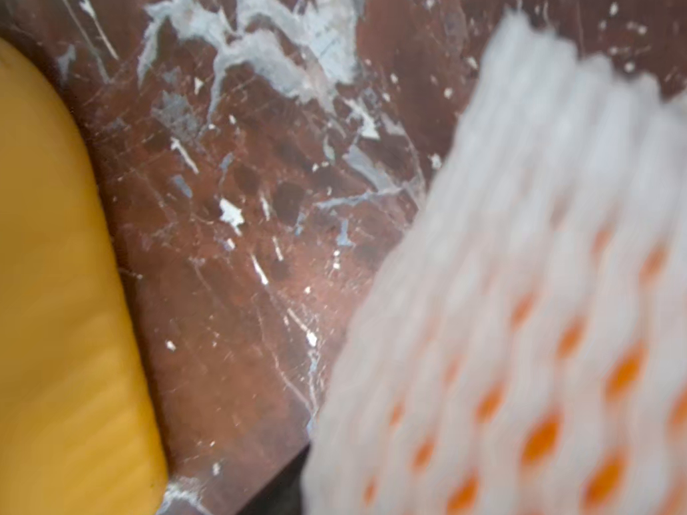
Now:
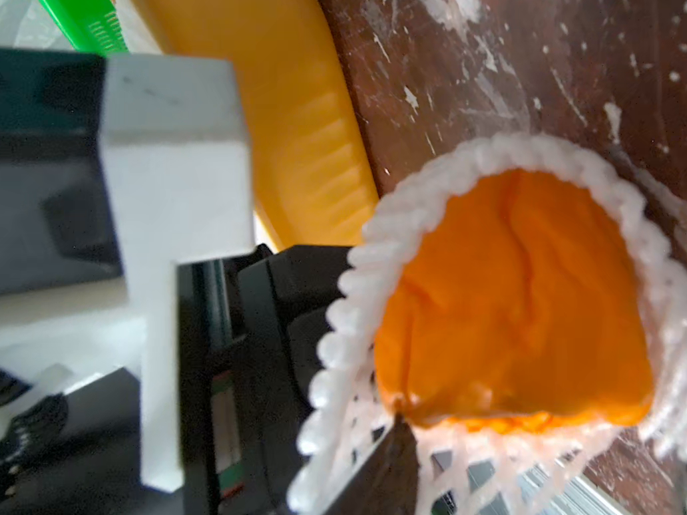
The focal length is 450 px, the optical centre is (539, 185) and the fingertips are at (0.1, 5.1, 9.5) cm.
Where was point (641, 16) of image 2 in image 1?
[564, 30]
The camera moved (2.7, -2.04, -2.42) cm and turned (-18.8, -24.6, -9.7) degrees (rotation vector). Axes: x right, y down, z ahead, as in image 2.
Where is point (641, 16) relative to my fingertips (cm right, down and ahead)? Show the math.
Same point in image 1: (564, 30)
Lens distortion: small
Corrected for the turn = (564, 30) rotated by (18.8, 24.6, 9.7) degrees = (862, -181)
Parallax in x = 862 - 641 = 221 px
Pixels from centre = 862 - 539 = 323 px
Depth = (focal length · move right - pixels from centre · move ahead) / parallax = (450 · 2.7 - 323 · (-2.42)) / 221 = (1215 - (-781.66)) / 221 = 1996.66 / 221 = 9.0 cm
Right of the camera ≈ 2.1 cm
Down from the camera ≈ -3.2 cm
Offset = (right, down, depth) - fingertips = (2.1, -3.2, 9.0) - (0.1, 5.1, 9.5) = (2.0, -8.3, -0.5) cm
Between the fingers? no
